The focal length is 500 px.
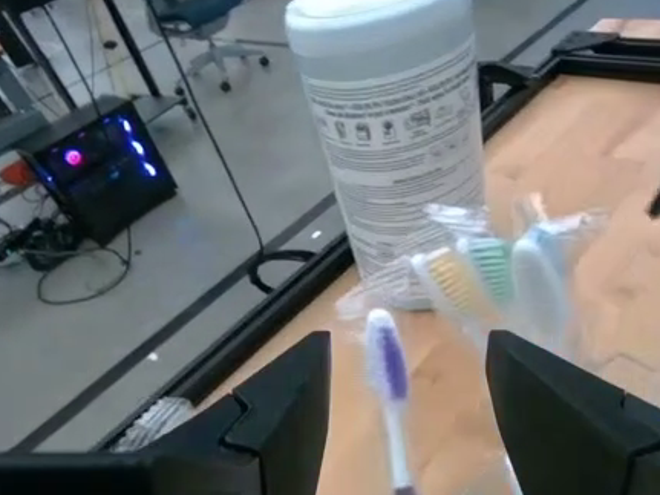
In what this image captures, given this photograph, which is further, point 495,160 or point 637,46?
point 637,46

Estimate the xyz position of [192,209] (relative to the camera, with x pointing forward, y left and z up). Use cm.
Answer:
(233.8, 63.2, 17.5)

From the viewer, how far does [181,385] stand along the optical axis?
35.6 cm

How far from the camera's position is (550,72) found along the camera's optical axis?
586mm

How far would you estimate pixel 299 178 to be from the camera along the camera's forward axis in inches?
90.70

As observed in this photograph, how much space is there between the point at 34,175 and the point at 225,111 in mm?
1275

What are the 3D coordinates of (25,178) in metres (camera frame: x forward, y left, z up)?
(2.302, 1.361, 0.307)

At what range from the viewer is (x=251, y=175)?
243.8 cm

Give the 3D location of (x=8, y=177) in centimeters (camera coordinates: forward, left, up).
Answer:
(235.9, 147.0, 32.1)

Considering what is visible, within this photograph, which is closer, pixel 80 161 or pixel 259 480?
pixel 259 480

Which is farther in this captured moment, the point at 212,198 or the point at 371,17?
the point at 212,198

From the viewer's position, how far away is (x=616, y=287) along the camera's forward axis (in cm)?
33.9

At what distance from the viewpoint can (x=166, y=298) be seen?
1.881 metres

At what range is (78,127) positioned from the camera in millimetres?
2151

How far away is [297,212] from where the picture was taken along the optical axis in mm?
2093

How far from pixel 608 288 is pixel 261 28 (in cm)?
450.1

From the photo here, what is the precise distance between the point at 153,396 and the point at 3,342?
1.966 metres

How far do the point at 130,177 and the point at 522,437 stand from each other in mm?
2478

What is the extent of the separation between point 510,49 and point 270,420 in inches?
122.49

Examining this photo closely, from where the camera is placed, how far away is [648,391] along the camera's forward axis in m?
0.276

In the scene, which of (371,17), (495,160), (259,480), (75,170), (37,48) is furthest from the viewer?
(37,48)

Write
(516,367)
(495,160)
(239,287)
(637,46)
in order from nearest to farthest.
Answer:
(516,367), (495,160), (637,46), (239,287)

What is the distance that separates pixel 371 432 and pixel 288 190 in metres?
1.984
